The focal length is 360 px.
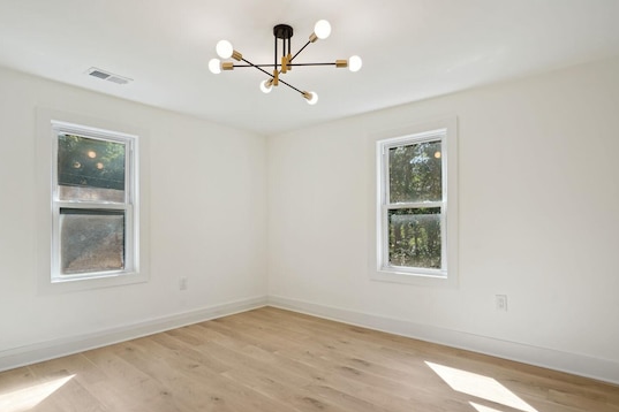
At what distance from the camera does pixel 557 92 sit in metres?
2.97

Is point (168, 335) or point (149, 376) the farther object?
point (168, 335)

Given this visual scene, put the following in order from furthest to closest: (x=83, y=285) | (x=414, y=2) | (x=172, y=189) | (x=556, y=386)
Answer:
(x=172, y=189) > (x=83, y=285) > (x=556, y=386) > (x=414, y=2)

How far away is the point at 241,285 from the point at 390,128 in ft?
9.15

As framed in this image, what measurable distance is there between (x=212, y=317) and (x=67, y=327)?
1.55m

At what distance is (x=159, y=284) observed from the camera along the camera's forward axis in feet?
12.9

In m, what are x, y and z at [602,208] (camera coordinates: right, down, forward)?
(2.25, 0.03, 2.75)

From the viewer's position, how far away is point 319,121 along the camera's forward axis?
450cm

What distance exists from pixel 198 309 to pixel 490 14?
3996mm

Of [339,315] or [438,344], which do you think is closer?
[438,344]

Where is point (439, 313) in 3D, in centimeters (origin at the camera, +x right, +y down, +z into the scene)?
(130, 108, 352)

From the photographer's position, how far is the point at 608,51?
8.75 ft

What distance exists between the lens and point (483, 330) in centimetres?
325

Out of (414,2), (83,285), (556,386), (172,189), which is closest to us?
(414,2)

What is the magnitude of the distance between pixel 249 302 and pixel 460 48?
12.6 ft

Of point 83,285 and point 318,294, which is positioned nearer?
point 83,285

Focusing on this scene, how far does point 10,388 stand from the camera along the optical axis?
2.52 metres

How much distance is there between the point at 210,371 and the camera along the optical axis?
2813 mm

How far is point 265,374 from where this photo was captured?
275 cm

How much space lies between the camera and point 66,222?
335 cm

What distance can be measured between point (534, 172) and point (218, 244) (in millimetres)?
3517

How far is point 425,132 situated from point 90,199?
3.45m

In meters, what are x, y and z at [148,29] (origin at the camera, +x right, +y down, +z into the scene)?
(-1.07, -1.16, 2.39)
